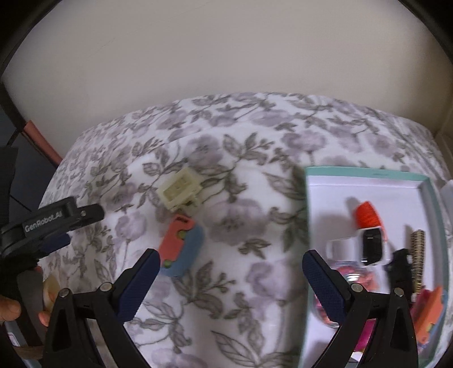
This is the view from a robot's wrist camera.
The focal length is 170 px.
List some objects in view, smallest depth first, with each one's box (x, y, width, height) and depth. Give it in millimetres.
white smartwatch: [326, 226, 58, 40]; 108 mm
clear round container: [313, 262, 67, 66]; 120 mm
orange plastic object: [355, 201, 32, 40]; 146 mm
orange plastic object: [158, 214, 37, 52]; 182 mm
cream plastic connector: [156, 167, 46, 49]; 208 mm

